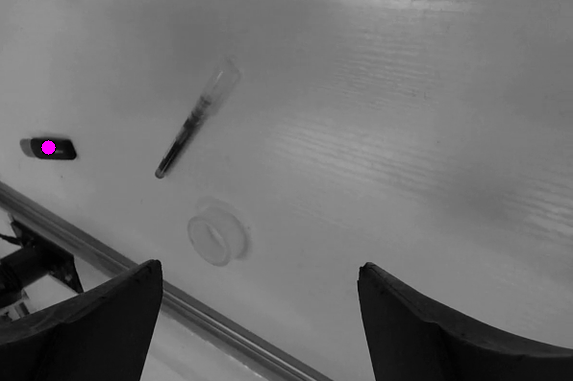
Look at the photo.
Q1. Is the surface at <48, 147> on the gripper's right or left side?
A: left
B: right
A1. A

